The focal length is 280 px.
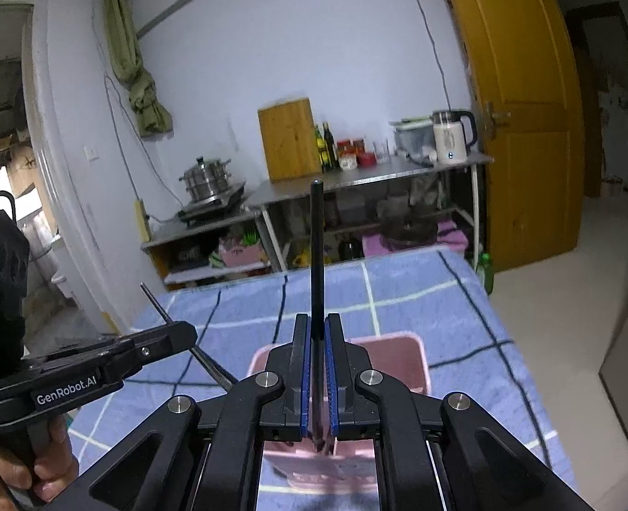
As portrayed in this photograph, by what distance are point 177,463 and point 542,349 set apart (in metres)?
1.39

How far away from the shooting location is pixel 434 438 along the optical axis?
6.1cm

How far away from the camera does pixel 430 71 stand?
4.155ft

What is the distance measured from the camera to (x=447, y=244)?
1274mm

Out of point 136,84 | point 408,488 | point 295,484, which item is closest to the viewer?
point 408,488

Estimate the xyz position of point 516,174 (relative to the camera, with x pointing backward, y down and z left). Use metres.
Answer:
(-1.156, -0.422, -1.059)

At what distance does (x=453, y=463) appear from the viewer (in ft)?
0.16

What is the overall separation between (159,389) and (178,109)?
1660mm

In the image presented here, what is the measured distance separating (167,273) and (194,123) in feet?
3.03

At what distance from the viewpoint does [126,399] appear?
1.241ft

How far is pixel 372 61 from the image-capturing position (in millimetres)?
1283

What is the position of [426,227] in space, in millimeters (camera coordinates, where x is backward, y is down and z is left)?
(-1335, -139, -560)

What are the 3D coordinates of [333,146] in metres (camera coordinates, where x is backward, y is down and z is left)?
(-1.482, -0.600, -0.109)

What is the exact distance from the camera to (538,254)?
1363mm

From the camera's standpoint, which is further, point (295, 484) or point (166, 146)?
point (166, 146)

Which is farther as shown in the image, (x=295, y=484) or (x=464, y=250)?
(x=464, y=250)

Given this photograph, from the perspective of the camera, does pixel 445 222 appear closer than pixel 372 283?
No

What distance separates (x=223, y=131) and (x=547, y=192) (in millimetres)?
1957

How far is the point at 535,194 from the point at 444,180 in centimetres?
56.5

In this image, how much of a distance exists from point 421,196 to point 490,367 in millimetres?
1329

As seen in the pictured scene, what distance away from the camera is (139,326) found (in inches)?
22.97

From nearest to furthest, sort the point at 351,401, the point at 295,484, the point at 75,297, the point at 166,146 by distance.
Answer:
the point at 351,401 < the point at 295,484 < the point at 166,146 < the point at 75,297

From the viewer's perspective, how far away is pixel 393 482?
4.3 cm
